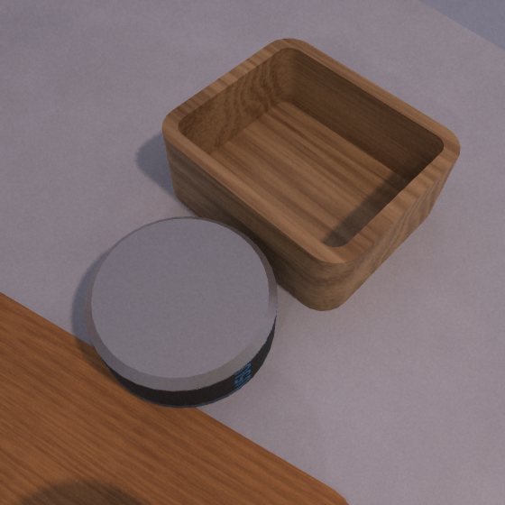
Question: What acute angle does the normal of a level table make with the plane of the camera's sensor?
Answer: 59°

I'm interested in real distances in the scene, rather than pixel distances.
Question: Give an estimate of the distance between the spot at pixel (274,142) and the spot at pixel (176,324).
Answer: 13.9 centimetres

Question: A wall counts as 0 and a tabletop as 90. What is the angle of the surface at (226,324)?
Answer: 90°

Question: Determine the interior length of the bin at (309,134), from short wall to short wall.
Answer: 10.6 centimetres

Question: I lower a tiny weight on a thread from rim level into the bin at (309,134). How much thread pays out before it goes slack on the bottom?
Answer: 4.1 centimetres

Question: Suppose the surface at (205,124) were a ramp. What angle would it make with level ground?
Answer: 90°

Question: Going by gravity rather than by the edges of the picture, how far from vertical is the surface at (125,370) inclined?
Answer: 46°

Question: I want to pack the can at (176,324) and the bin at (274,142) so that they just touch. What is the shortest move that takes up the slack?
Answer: 0.5 centimetres

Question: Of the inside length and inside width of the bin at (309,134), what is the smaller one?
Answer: 8.8 centimetres

